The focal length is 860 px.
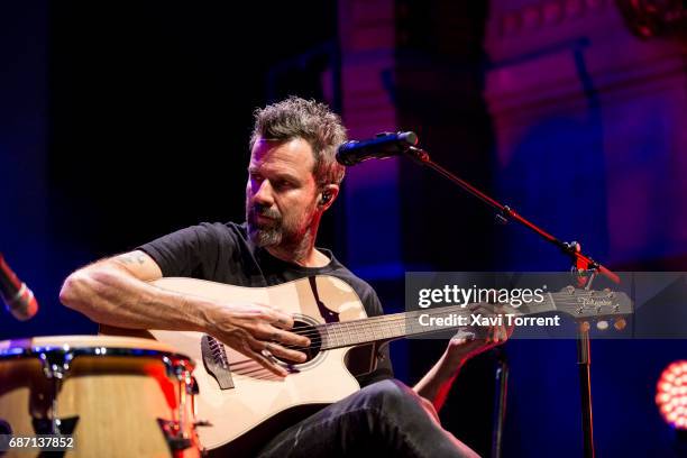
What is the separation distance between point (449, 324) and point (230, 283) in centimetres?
81

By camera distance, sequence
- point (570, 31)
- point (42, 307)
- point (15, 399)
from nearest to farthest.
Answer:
point (15, 399) < point (42, 307) < point (570, 31)

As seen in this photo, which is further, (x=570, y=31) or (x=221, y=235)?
(x=570, y=31)

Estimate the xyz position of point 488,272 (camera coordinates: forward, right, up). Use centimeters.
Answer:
(511, 86, -26)

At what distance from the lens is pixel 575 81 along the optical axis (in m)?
5.13

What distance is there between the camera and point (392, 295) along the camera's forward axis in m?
5.00

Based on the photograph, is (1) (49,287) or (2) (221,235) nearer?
(2) (221,235)

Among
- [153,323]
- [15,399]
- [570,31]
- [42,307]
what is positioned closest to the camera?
[15,399]

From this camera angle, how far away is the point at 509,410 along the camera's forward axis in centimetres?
517

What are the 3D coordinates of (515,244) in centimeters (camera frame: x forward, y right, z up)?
(544, 108, -10)

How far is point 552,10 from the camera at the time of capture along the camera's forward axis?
5.23 metres

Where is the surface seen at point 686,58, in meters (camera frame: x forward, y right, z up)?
(4.74, 1.88, 0.93)

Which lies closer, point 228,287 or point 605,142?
point 228,287

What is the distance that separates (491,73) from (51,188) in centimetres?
272

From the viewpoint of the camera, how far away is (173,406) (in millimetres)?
2158

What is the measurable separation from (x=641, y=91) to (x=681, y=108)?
26 cm

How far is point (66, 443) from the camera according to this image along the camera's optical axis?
1.96 metres

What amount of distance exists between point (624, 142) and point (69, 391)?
12.5 feet

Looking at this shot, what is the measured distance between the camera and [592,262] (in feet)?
9.60

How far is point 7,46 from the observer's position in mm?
4445

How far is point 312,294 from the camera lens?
314 centimetres

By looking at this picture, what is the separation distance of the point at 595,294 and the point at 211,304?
134cm

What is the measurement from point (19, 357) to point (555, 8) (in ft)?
13.5
